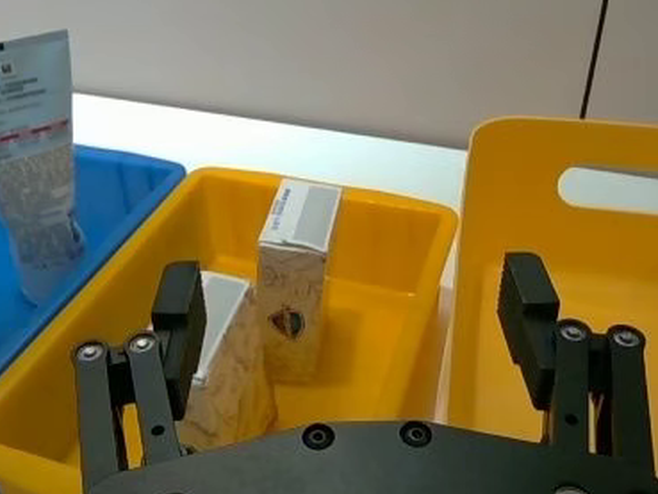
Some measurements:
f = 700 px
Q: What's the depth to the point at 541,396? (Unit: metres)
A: 0.156 m
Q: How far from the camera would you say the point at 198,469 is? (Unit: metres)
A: 0.119 m
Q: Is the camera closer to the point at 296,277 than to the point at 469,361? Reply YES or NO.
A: YES
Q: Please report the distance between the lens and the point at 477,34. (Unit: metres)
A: 0.556 m
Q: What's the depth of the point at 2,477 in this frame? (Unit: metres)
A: 0.285 m
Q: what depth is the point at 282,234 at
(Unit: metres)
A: 0.353 m
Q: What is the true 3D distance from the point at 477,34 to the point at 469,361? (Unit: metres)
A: 0.277 m
